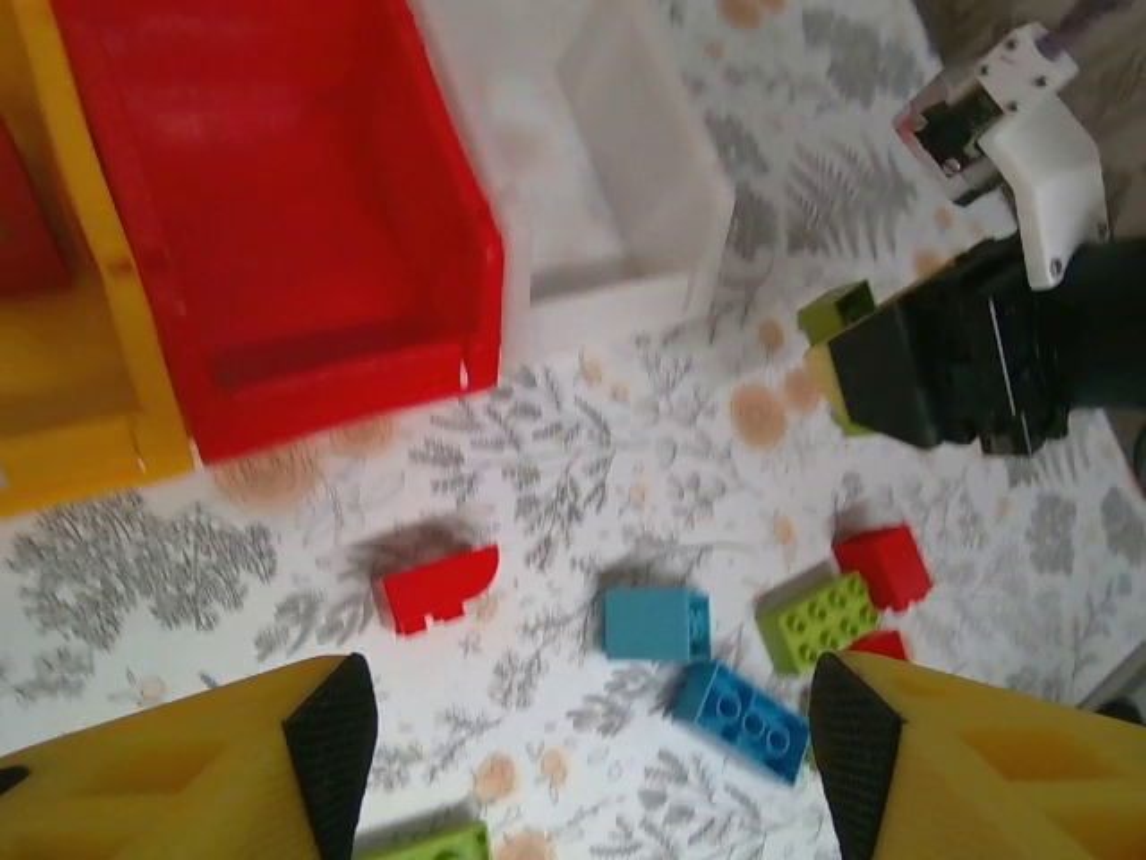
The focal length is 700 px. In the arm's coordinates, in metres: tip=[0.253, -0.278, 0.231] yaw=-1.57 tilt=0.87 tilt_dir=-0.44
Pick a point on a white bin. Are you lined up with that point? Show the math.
White bin: pixel (618, 162)
Spot straight below the gripper: (351, 670)
Error right in the image ≈ 0.113 m
Error up in the image ≈ 0.259 m
Image right, in the arm's axes = (cos(yaw), sin(yaw)) = (cos(-1.57), sin(-1.57)) = (0.001, -1.000)
Image up, in the arm's axes = (-sin(yaw), cos(yaw)) = (1.000, 0.001)
Move = error right × image right + error up × image up = 0.113 × (0.001, -1.000) + 0.259 × (1.000, 0.001) = (0.259, -0.113) m
Goal = tip + move = (0.253, -0.278) + (0.259, -0.113) = (0.512, -0.391) m
Length of the move = √(0.259² + (-0.113)²) = 0.283 m
Lined up (within 0.02 m)? 0.283 ≥ 0.02, so no
